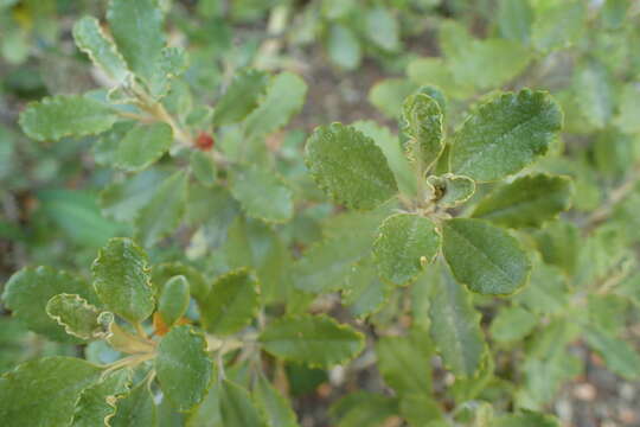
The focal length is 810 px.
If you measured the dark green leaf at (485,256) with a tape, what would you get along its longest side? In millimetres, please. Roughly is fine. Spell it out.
Twenty-five millimetres
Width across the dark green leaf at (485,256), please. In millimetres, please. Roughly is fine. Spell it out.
Seventeen millimetres
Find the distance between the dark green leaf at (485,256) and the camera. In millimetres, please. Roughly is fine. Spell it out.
Two hundred three millimetres
